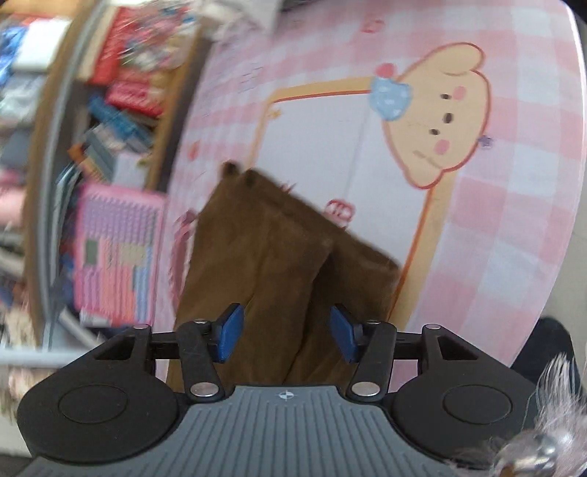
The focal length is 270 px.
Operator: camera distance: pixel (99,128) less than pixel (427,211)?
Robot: no
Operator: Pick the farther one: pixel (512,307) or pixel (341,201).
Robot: pixel (341,201)
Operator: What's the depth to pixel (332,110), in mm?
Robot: ~192 mm
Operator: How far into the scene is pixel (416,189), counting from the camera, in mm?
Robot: ~139 mm
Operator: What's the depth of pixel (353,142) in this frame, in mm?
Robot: ~175 mm
